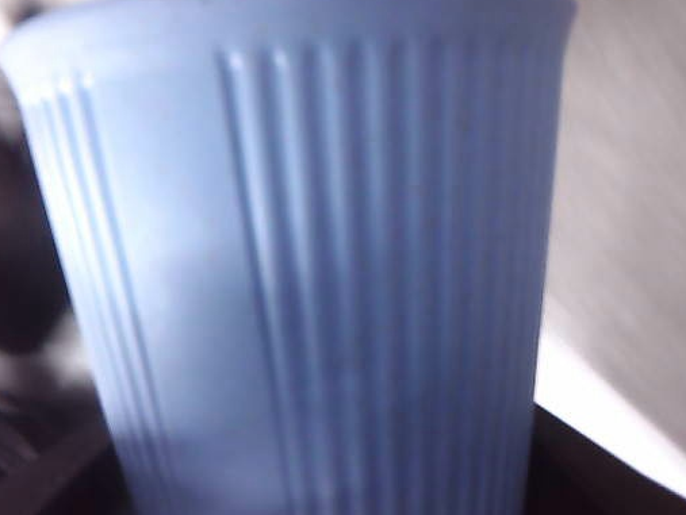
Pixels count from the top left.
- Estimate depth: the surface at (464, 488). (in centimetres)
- Roughly 8.2 centimetres.
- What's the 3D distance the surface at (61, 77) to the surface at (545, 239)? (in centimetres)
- 6.2 centimetres
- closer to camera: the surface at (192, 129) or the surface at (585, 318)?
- The nearer one is the surface at (192, 129).
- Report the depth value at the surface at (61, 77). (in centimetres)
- Maybe 6.3 centimetres.
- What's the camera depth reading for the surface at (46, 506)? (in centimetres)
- That's 8.0 centimetres.
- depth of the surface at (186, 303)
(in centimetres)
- Roughly 6.8 centimetres from the viewpoint.
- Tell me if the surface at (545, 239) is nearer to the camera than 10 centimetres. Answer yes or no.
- yes
